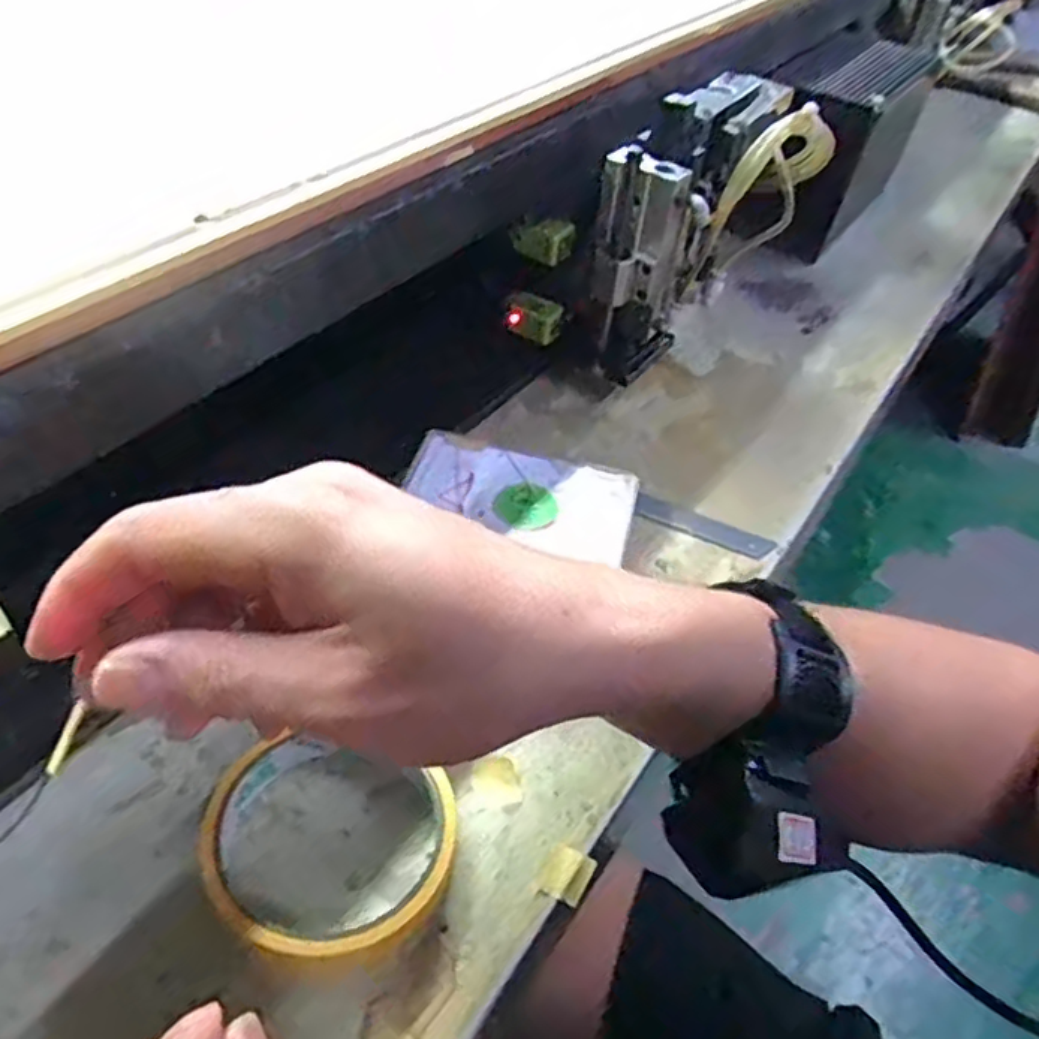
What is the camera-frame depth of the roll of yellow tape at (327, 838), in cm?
30.2
